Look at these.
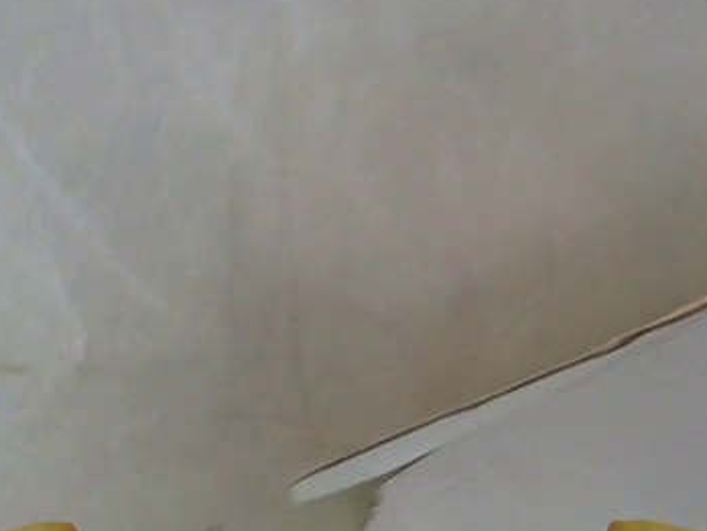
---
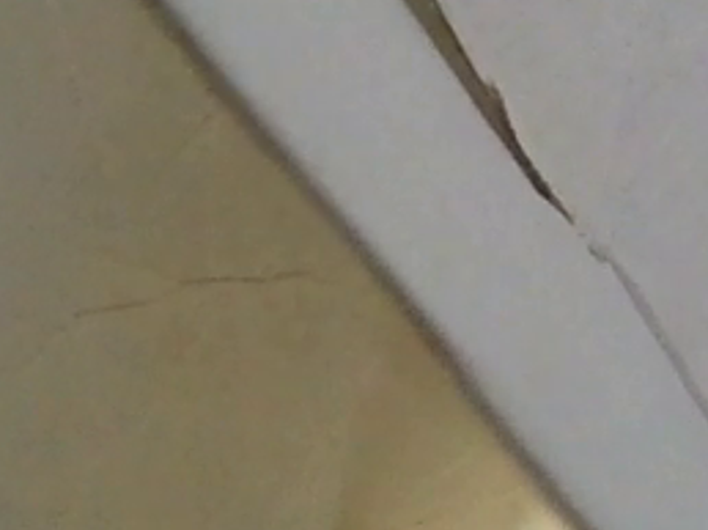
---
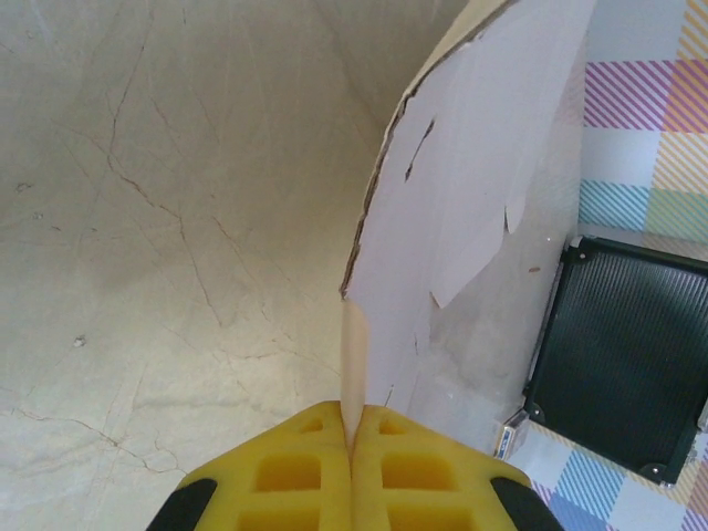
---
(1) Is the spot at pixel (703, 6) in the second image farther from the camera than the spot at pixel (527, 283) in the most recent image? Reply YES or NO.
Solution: NO.
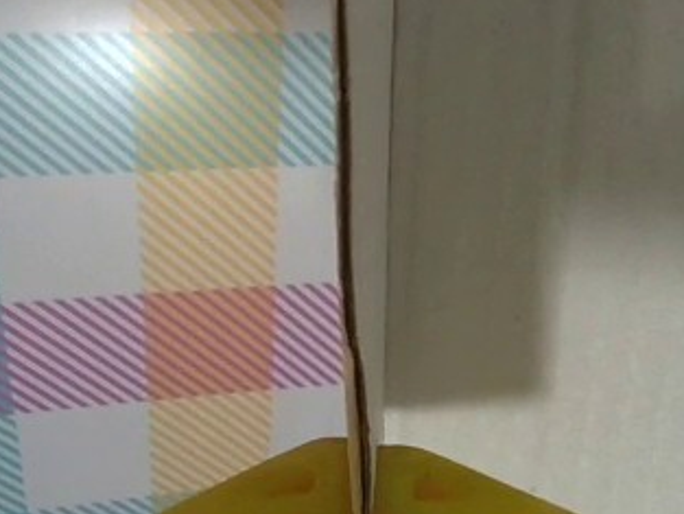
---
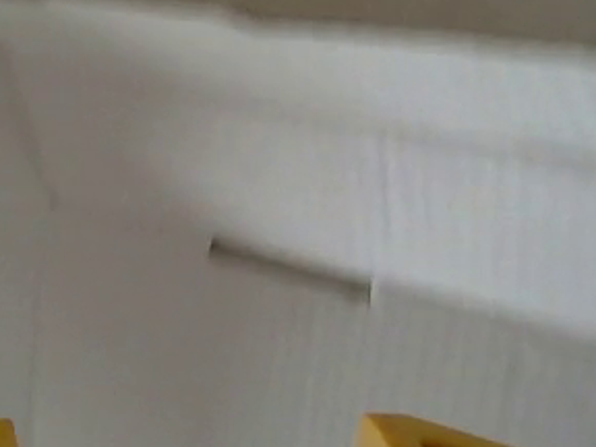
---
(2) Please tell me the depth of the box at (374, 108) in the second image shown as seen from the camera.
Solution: 78 mm.
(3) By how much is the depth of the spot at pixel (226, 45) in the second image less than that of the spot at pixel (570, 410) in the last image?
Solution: 89 mm.
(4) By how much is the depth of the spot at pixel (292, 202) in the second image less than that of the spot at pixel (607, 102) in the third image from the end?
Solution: 454 mm.
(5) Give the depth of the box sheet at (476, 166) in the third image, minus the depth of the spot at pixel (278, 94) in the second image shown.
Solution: 273 mm.
